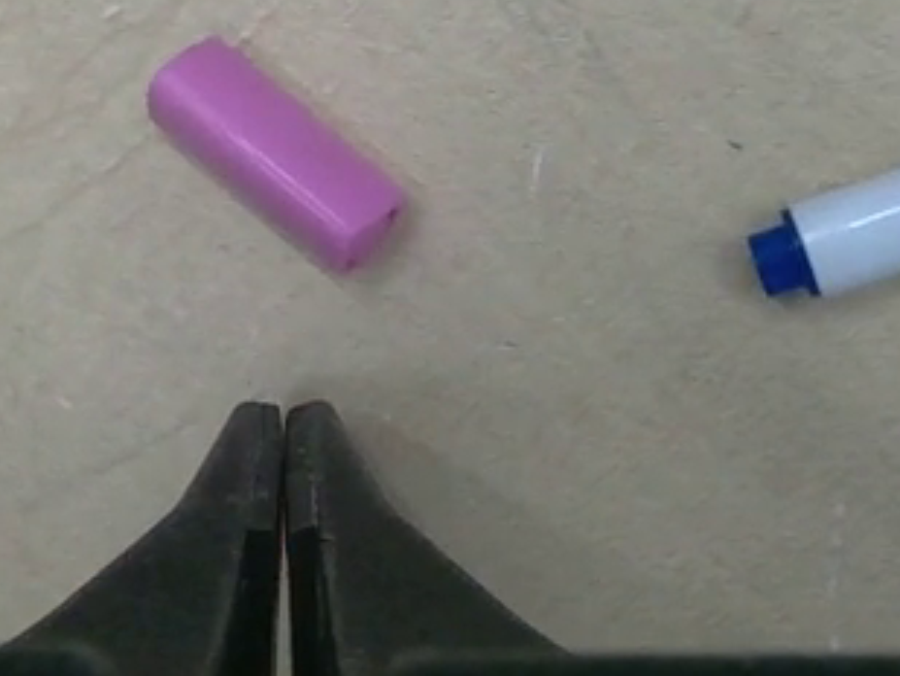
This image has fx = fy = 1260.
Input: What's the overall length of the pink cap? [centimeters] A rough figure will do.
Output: 3 cm, roughly.
